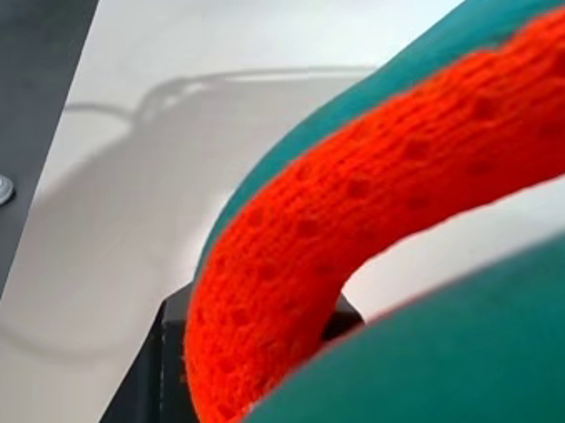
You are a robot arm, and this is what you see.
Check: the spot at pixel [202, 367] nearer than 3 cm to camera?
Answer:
no
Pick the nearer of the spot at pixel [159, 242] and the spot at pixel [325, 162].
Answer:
the spot at pixel [325, 162]
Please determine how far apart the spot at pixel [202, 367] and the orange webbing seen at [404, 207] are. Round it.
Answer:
2 cm
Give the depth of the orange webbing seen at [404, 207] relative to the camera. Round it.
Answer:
6 cm
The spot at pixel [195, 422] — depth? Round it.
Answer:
6 cm
